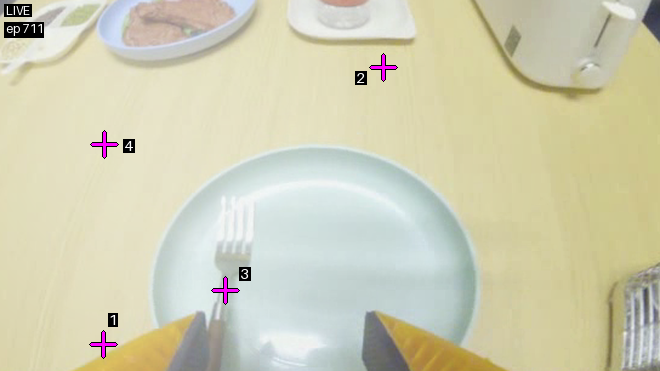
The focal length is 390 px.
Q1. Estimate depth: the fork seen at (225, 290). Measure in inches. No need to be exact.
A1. about 10 in

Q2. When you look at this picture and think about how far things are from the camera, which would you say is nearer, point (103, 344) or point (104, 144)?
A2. point (103, 344)

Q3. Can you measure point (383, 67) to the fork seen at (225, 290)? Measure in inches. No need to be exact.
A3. about 11 in

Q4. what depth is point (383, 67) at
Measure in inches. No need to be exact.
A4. about 15 in

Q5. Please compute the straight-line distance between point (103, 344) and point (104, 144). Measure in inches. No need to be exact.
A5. about 8 in

